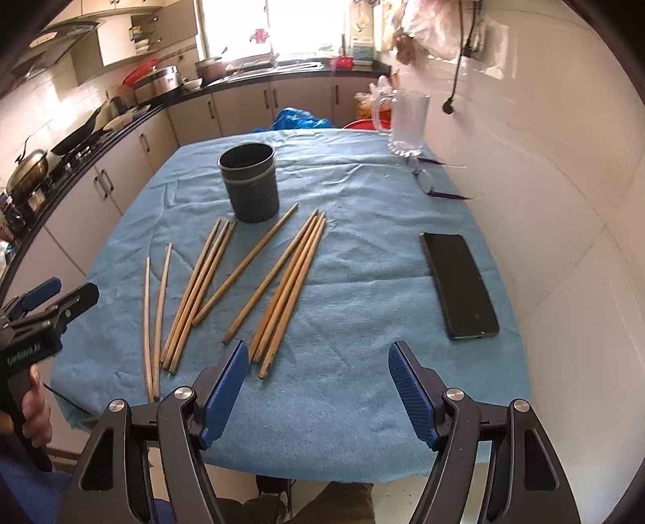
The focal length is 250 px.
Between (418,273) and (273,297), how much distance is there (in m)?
0.181

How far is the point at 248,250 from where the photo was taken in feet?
1.079

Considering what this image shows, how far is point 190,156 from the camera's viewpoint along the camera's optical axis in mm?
534

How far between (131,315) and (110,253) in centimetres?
17.7

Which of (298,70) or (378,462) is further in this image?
(298,70)

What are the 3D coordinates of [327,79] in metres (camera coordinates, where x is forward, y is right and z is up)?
(1.077, 0.054, 1.138)

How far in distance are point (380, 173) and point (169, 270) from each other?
15.84 inches

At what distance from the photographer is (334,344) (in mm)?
247

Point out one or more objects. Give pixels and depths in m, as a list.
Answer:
- bench (363, 323): 0.260 m
- holder cup (249, 186): 0.302 m

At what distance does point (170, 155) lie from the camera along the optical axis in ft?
4.276

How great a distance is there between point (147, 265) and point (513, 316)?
0.533 metres

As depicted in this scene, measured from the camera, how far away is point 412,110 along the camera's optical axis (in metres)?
0.399

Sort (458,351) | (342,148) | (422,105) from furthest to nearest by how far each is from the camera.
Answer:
(342,148) → (422,105) → (458,351)

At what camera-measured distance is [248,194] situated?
0.315 m

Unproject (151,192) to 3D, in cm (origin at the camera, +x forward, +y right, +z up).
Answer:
(44.5, -37.8, 19.5)

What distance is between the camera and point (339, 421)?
20.1cm

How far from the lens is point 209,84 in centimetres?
114.7
